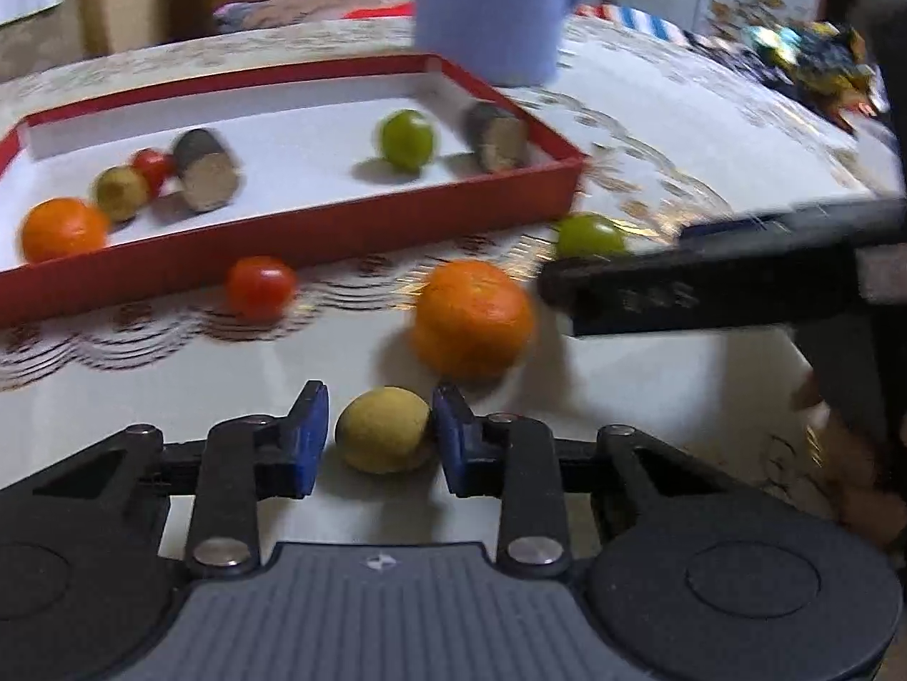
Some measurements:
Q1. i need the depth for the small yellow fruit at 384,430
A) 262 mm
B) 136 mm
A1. B

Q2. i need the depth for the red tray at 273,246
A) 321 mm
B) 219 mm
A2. B

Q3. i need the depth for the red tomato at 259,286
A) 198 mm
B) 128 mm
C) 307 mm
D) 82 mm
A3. A

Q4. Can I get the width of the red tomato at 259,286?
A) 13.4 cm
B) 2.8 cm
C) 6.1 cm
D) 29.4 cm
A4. B

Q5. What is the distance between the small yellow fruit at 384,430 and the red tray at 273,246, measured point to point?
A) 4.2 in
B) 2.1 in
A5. A

